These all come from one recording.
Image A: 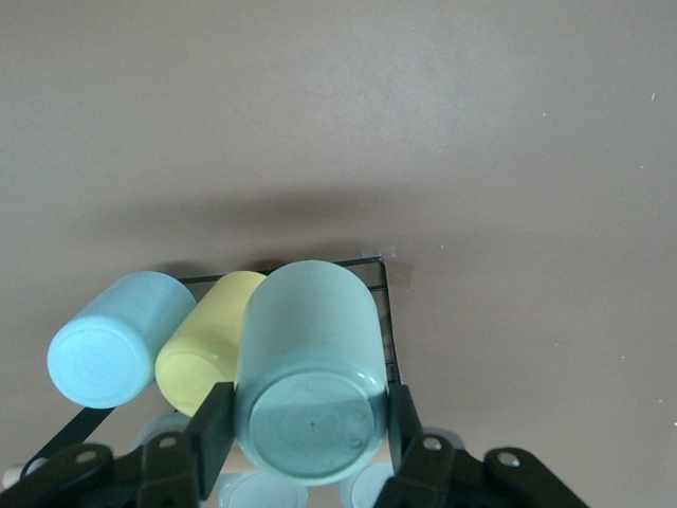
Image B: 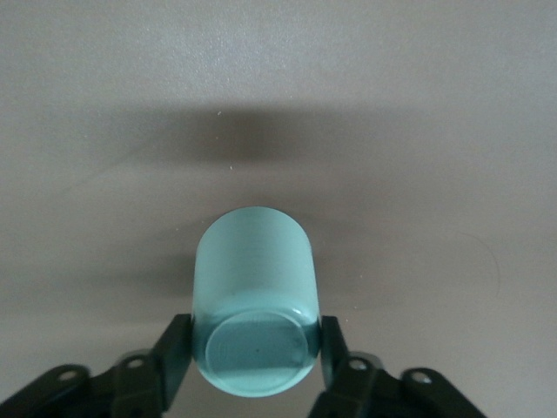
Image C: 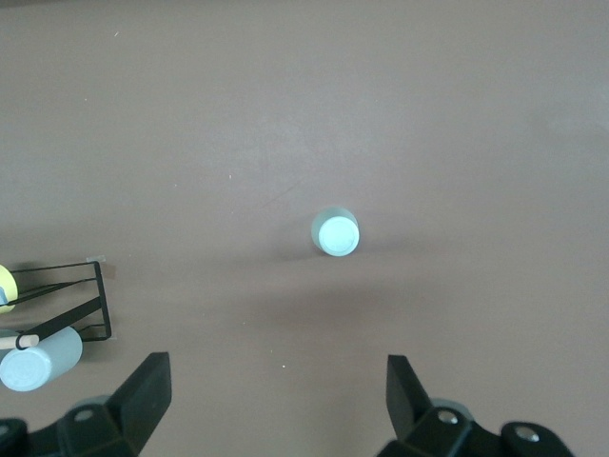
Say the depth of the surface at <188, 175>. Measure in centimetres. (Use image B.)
19.5
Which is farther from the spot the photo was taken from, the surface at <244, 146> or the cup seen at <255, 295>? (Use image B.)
surface at <244, 146>
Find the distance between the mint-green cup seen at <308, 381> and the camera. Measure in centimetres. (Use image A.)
14.1
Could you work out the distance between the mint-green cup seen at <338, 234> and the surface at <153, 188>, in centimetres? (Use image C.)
30.8
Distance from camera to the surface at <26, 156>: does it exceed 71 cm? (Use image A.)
Nope
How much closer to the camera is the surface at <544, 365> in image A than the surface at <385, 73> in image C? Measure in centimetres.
16.4
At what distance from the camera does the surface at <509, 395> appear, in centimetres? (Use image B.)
27.8
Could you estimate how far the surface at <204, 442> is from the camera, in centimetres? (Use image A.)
12.2
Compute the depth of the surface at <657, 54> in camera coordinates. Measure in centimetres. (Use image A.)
32.7
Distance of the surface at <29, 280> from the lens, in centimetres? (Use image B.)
20.7
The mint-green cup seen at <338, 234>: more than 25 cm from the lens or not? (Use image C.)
Yep
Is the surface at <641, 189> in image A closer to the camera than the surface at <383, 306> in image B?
Nope
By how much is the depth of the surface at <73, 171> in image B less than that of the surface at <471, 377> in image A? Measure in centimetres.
21.9
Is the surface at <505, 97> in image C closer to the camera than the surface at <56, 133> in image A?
Nope
